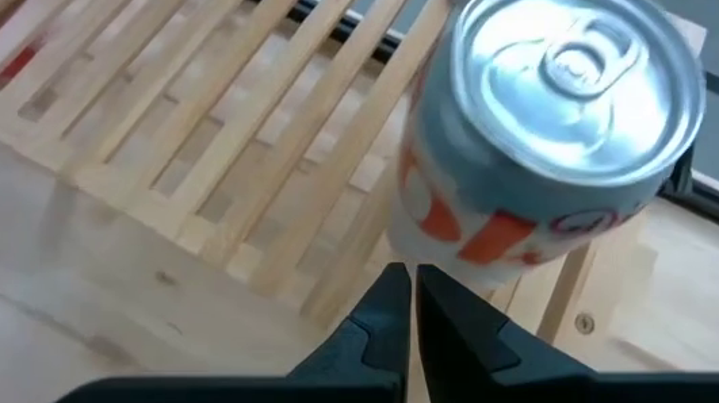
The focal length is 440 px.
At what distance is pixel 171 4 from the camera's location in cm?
25.2

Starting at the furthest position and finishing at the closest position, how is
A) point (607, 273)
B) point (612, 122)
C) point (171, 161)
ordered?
1. point (171, 161)
2. point (607, 273)
3. point (612, 122)

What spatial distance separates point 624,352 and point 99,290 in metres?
0.43

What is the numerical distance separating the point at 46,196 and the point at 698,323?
56.9cm

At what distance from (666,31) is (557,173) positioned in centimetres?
4.6

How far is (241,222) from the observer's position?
0.687 feet

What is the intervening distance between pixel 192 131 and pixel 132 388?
0.21 metres

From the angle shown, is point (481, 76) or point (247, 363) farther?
point (247, 363)

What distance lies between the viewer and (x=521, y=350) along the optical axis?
6.3 centimetres

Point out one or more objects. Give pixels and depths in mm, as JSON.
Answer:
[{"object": "silver-and-orange can", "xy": [559, 121], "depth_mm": 85}]

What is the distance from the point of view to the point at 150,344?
0.35 m

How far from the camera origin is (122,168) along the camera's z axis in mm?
220

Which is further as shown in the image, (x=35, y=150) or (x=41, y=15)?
(x=41, y=15)

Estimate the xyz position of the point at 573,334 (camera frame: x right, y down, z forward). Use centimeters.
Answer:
(9.7, 6.0, 19.3)

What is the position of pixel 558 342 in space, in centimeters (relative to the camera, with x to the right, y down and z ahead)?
(9.0, 6.3, 19.1)

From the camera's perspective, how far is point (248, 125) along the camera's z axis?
0.23 metres

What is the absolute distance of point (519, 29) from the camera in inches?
3.60

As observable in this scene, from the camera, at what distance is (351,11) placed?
0.27m
